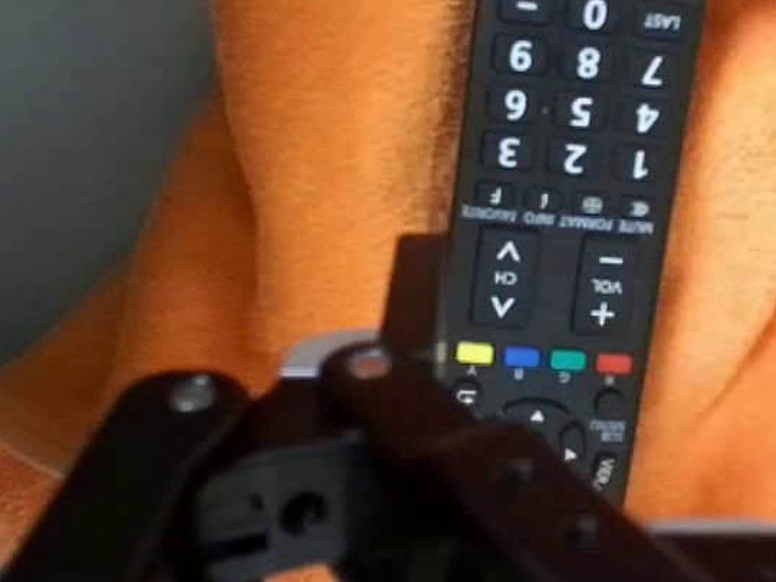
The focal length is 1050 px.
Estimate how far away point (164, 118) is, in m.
0.270
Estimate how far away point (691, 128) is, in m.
0.239
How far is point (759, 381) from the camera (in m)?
0.258
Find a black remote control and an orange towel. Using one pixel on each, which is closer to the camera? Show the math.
Black remote control: at (598, 86), depth ≈ 22.4 cm
Orange towel: at (318, 15), depth ≈ 20.3 cm
Compare the depths: 20.3 < 22.4
Closer: orange towel
